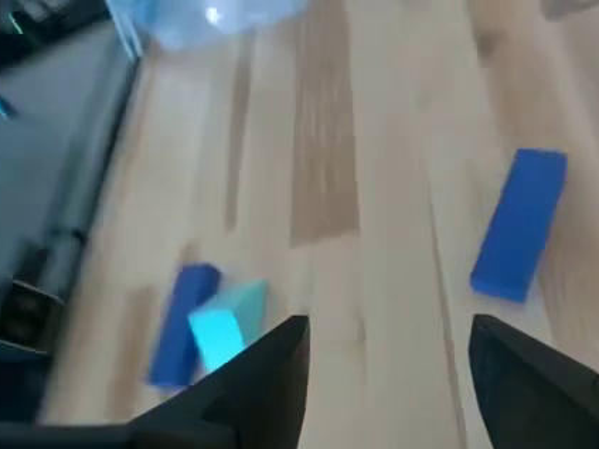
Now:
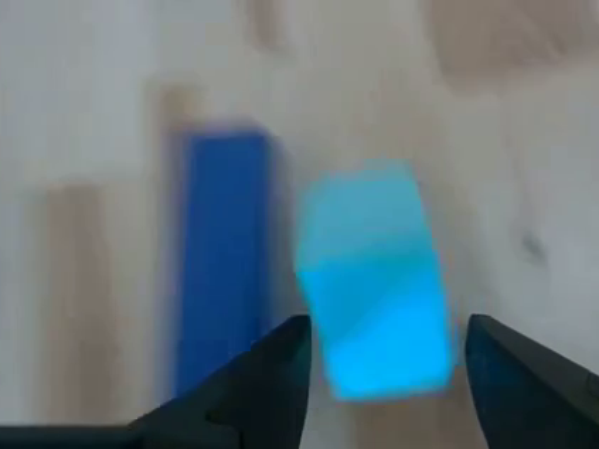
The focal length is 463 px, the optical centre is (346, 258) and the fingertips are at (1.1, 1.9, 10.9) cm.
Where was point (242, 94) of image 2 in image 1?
[214, 250]
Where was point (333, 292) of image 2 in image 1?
[203, 332]
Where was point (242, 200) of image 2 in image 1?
[194, 296]
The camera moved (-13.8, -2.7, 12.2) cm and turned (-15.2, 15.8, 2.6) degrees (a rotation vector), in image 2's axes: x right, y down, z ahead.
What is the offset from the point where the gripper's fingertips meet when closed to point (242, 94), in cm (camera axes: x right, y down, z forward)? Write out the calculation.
In image 1: (214, 250)
Lens distortion: small
Corrected for the turn = (214, 250) rotated by (15.2, -15.8, -2.6) degrees = (46, 124)
Disparity in x = 46 - 242 = -196 px
Pixels from centre = 46 - 346 = -300 px
Depth = (focal length · move right - pixels from centre · move ahead) / disparity = (463 · (-13.8) - (-300) · 12.2) / (-196) = (-6389.4 - (-3660)) / (-196) = -2729.4 / (-196) = 13.9 cm
Right of the camera = (x - centre x) · depth / focal length = (242 - 346) · 13.9 / 463 = -3.1 cm
Down from the camera = (y - centre y) · depth / focal length = (94 - 258) · 13.9 / 463 = -4.9 cm
From the fingertips = (right, down, depth) - fingertips = (-3.1, -4.9, 13.9) - (1.1, 1.9, 10.9) = (-4.2, -6.8, 3.0) cm
If I closed now, would that point be between the fingertips? no
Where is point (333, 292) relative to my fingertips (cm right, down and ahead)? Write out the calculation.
In image 1: (203, 332)
Lens distortion: small
Corrected for the turn = (203, 332) rotated by (15.2, -15.8, -2.6) degrees = (49, 220)
Disparity in x = 49 - 333 = -284 px
Pixels from centre = 49 - 346 = -297 px
Depth = (focal length · move right - pixels from centre · move ahead) / disparity = (463 · (-13.8) - (-297) · 12.2) / (-284) = (-6389.4 - (-3623.4)) / (-284) = -2766 / (-284) = 9.7 cm
Right of the camera = (x - centre x) · depth / focal length = (333 - 346) · 9.7 / 463 = -0.3 cm
Down from the camera = (y - centre y) · depth / focal length = (292 - 258) · 9.7 / 463 = 0.7 cm
From the fingertips = (right, down, depth) - fingertips = (-0.3, 0.7, 9.7) - (1.1, 1.9, 10.9) = (-1.4, -1.2, -1.2) cm
If I closed now, would that point be between the fingertips? maybe
